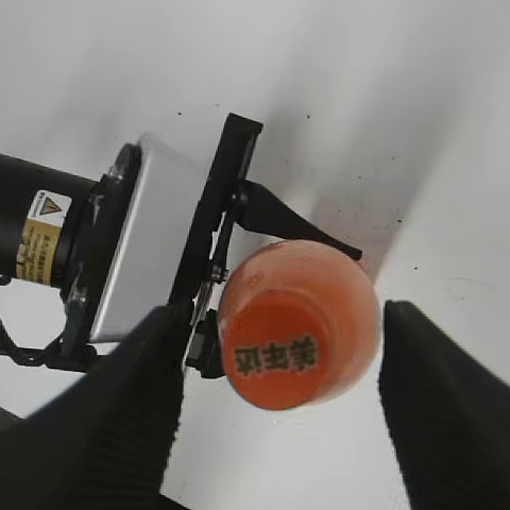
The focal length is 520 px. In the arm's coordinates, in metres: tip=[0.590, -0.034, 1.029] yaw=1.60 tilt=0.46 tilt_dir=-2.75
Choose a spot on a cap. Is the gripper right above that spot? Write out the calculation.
Cap: at (274, 360)
Spot straight below the gripper: (288, 336)
Offset right in the image ≈ -0.003 m
Offset up in the image ≈ -0.006 m
Image right, in the arm's axes = (cos(yaw), sin(yaw)) = (cos(1.60), sin(1.60)) = (-0.029, 1.000)
Image up, in the arm's axes = (-sin(yaw), cos(yaw)) = (-1.000, -0.029)
Move = offset right × image right + offset up × image up = -0.003 × (-0.029, 1.000) + (-0.006) × (-1.000, -0.029) = (0.006, -0.003) m
New position = tip + move = (0.590, -0.034) + (0.006, -0.003) = (0.596, -0.037) m
Distance to move = √(0.006² + (-0.003)²) = 0.007 m
Lined up (within 0.02 m)? 0.007 < 0.02, so yes
